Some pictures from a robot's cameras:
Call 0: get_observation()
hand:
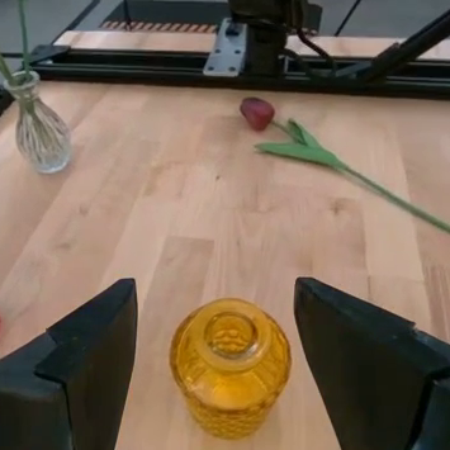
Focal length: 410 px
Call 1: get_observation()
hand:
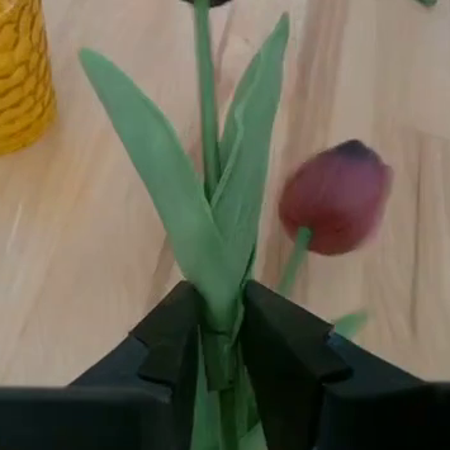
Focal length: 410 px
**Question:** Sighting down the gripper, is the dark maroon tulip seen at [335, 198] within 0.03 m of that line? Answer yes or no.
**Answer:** no

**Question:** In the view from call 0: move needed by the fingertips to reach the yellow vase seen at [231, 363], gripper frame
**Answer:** right 0.019 m; down 0.086 m; forward 0.087 m

